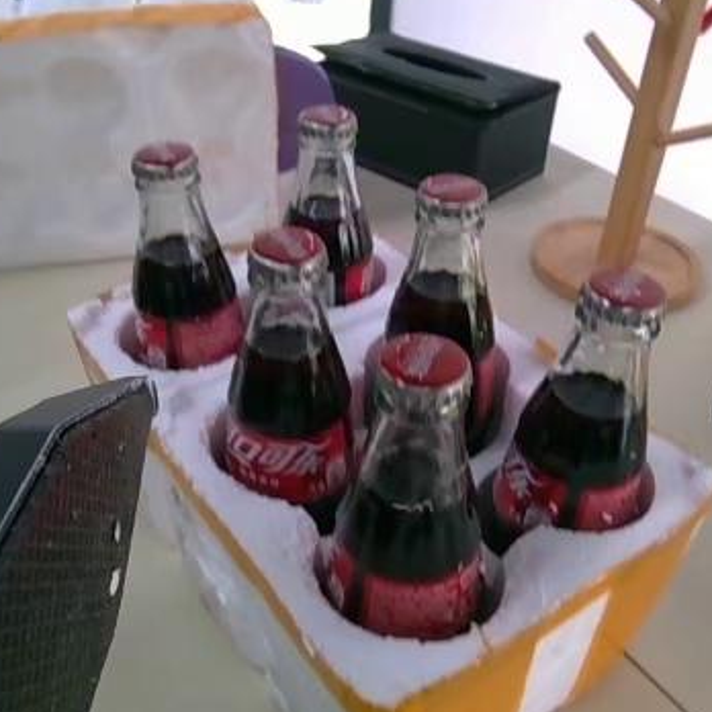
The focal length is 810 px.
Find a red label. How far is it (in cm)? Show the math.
Location: (530, 498)
Edges: (496, 483), (635, 517)
Apparent span = √((635 − 496)² + (517 − 483)²) = 143 px
Actual span ≈ 4.9 cm
Distance = focal length × actual span ÷ apparent span = 810 × 4.9 ÷ 143 = 27.8 cm
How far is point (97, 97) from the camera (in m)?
0.538
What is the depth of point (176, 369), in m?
0.358
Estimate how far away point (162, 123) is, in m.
0.558
